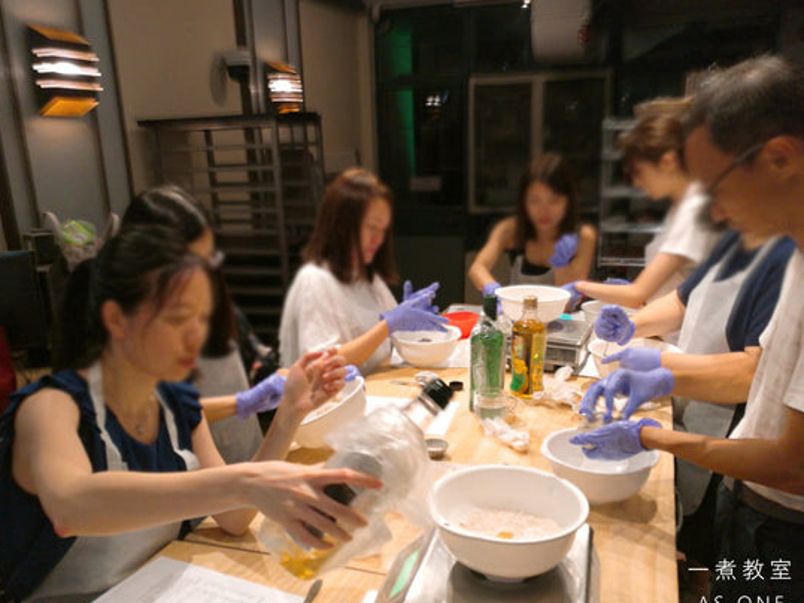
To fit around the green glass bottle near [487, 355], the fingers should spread 0.07 meters.
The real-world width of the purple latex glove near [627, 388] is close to 0.09 meters.
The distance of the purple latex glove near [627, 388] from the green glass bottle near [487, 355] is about 0.29 meters.
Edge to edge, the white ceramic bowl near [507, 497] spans 0.20 meters.
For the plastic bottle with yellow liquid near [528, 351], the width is 0.08 meters.
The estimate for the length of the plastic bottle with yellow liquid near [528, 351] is 0.23 meters.
